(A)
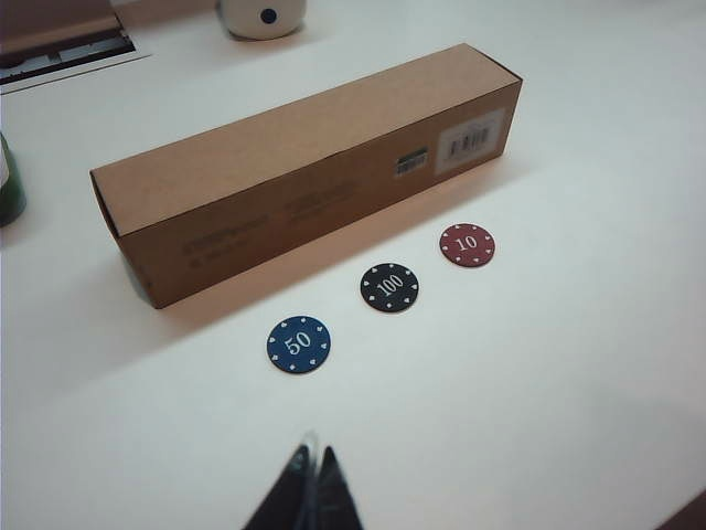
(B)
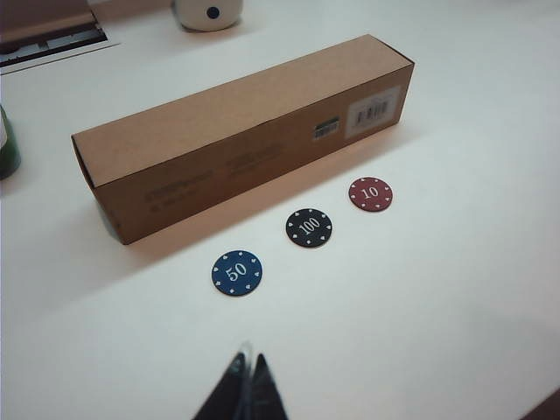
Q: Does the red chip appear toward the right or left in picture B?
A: right
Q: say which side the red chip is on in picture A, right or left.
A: right
